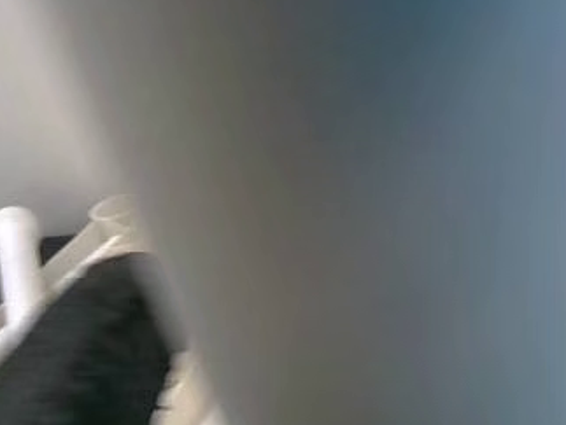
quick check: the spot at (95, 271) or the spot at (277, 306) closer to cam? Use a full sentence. Between the spot at (95, 271) and the spot at (277, 306), the one closer to the camera is the spot at (277, 306).
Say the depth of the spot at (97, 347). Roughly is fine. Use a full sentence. The spot at (97, 347) sits 8 centimeters from the camera.
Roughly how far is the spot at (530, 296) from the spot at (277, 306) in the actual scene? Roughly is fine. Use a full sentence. The Euclidean distance from the spot at (530, 296) to the spot at (277, 306) measures 2 centimeters.
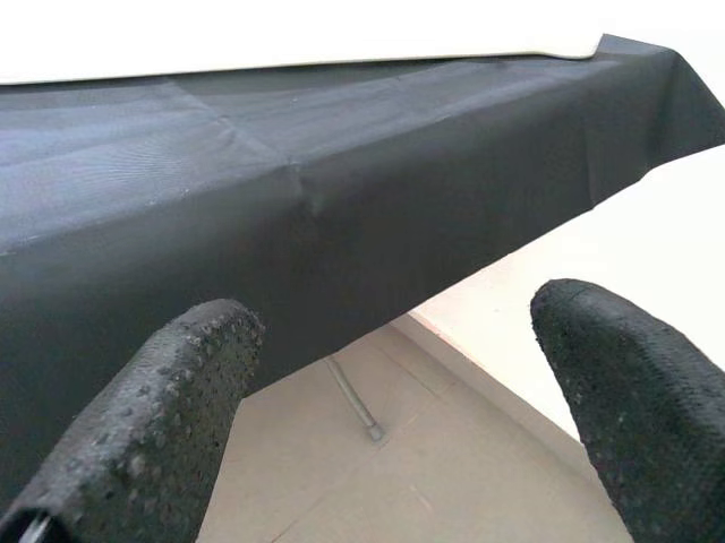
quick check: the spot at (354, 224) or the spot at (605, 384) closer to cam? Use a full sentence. Between the spot at (354, 224) and the spot at (605, 384), the one closer to the camera is the spot at (605, 384).
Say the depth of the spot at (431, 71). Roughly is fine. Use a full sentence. The spot at (431, 71) sits 35 centimeters from the camera.
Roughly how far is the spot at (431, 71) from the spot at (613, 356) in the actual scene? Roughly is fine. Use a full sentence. The Euclidean distance from the spot at (431, 71) to the spot at (613, 356) measures 32 centimeters.
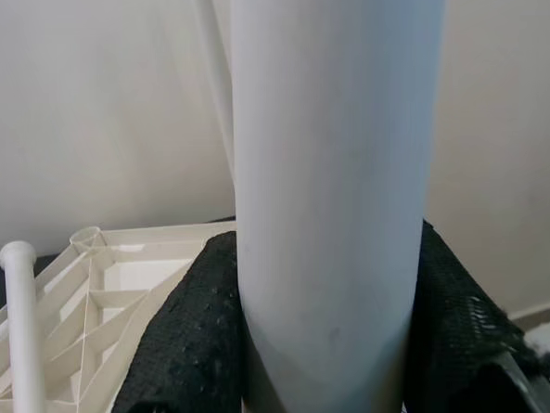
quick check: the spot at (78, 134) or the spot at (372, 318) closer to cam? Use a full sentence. Between the spot at (78, 134) and the spot at (372, 318), the one closer to the camera is the spot at (372, 318).
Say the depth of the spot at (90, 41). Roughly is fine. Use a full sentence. The spot at (90, 41) sits 60 centimeters from the camera.
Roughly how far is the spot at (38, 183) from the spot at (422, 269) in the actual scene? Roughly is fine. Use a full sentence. The Euclidean distance from the spot at (38, 183) to the spot at (422, 269) measures 75 centimeters.
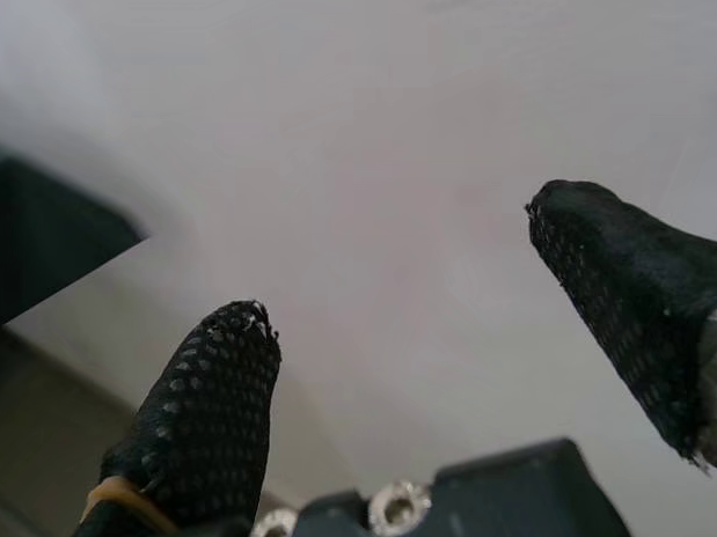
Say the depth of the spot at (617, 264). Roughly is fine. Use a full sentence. The spot at (617, 264) sits 7 centimeters from the camera.
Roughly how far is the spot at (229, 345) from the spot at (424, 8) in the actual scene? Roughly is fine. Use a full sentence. The Euclidean distance from the spot at (229, 345) to the spot at (424, 8) measures 14 centimeters.
